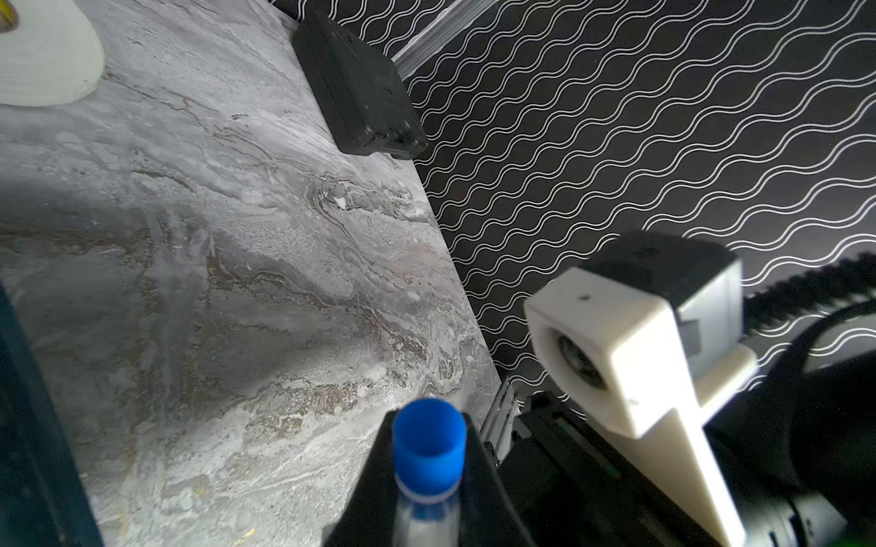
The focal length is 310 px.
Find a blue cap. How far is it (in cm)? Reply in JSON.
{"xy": [430, 424], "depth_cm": 6.6}
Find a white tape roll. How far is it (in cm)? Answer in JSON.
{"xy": [68, 44], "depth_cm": 21.5}
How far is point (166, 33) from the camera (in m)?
0.295
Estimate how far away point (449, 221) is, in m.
0.733
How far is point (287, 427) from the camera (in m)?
0.260
